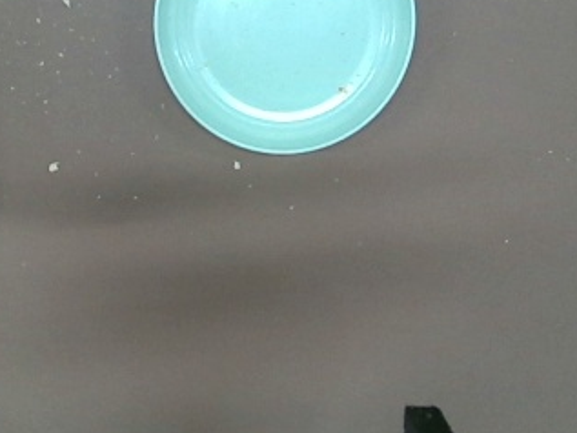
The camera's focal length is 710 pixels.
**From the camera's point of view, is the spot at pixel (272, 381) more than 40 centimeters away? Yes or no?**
yes

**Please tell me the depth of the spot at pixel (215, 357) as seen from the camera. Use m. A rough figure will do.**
0.63 meters

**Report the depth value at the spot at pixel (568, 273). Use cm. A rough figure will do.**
63 centimeters

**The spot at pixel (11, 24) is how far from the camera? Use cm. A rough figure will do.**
53 centimeters

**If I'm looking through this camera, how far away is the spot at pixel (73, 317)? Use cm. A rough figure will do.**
61 centimeters

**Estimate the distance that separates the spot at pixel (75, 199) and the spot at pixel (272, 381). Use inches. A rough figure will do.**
9 inches

